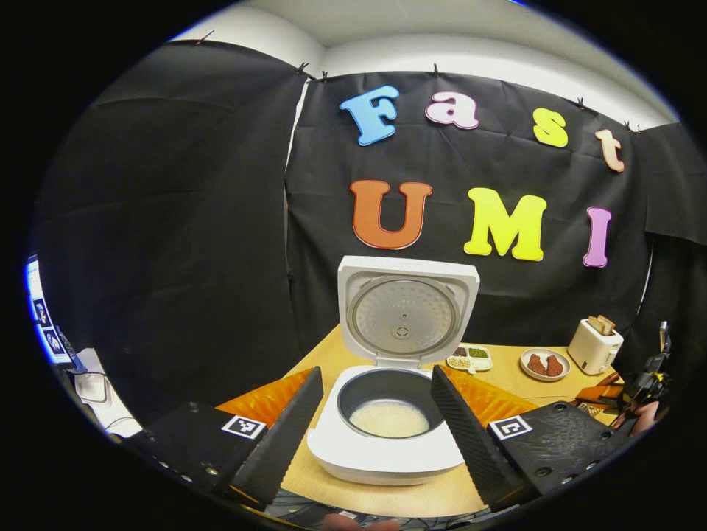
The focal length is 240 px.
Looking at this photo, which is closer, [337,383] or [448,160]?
[337,383]

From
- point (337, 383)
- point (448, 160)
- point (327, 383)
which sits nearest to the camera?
point (337, 383)

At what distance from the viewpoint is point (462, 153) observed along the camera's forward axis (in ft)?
2.470

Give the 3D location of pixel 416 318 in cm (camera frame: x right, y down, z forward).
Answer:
(10.7, 10.4, 38.6)

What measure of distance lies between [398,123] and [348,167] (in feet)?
0.988

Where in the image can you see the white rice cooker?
(387, 457)

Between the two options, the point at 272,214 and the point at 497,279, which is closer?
the point at 497,279

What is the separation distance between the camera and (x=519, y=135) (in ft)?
2.115

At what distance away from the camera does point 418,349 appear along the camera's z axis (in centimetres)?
41.5

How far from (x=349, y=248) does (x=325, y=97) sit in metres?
0.841

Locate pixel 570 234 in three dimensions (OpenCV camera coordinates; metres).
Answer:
(0.864, -0.154, 0.641)

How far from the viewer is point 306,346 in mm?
1070

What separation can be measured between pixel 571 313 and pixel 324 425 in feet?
3.503

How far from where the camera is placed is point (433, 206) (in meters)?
0.825

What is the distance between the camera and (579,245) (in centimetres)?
62.6

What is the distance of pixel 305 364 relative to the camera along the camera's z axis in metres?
0.622

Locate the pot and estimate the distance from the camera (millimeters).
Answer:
(389, 418), 360 millimeters

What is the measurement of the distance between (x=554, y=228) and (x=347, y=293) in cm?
87.6

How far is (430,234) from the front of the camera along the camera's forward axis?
2.775 feet
